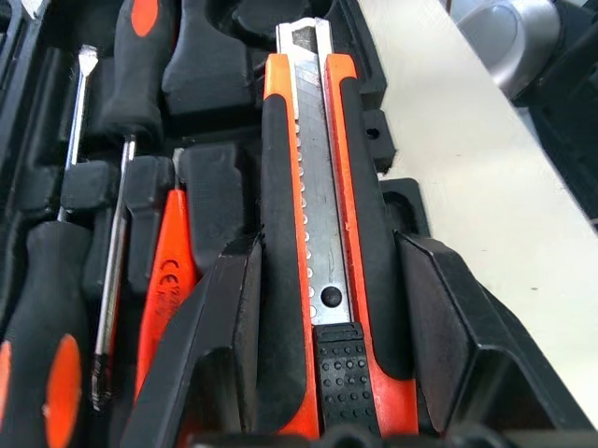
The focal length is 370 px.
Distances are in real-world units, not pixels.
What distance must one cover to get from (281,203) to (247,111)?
5.4 centimetres

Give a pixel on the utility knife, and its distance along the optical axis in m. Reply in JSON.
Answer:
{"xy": [322, 232], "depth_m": 0.107}

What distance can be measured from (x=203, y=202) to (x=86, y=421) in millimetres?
71

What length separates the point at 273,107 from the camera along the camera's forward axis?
4.88 inches

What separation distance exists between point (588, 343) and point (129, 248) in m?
0.138

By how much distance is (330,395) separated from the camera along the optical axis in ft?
0.270

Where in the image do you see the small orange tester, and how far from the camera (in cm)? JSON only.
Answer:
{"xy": [165, 280], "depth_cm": 10.9}

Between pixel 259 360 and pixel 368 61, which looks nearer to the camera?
pixel 259 360

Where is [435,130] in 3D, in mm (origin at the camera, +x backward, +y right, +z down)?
(-123, 46, -32)

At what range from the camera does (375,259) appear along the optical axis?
96 millimetres

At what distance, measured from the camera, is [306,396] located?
0.265 feet

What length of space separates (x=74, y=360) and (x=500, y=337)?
0.361ft

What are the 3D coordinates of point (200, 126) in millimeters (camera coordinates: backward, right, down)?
(-149, -40, -40)

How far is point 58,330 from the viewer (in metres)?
0.108

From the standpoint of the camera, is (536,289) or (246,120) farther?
(246,120)

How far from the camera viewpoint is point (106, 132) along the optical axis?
142 millimetres

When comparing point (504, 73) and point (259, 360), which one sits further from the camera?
point (504, 73)

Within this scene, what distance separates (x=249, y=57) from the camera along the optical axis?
0.146 metres

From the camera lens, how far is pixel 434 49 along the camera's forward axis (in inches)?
5.47
